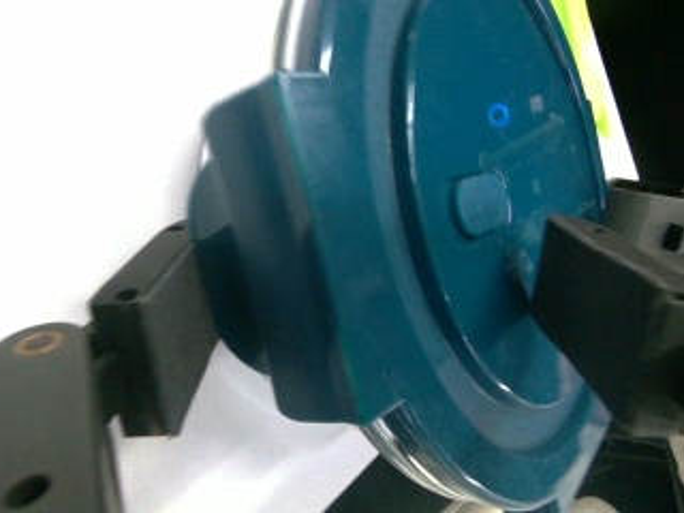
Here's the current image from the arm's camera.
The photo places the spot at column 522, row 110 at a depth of 12.8 cm.
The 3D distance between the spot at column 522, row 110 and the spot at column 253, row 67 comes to 9.1 cm.
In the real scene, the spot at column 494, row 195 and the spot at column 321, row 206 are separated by 5.0 cm, point to point.
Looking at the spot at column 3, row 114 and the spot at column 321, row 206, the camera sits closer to the spot at column 321, row 206.
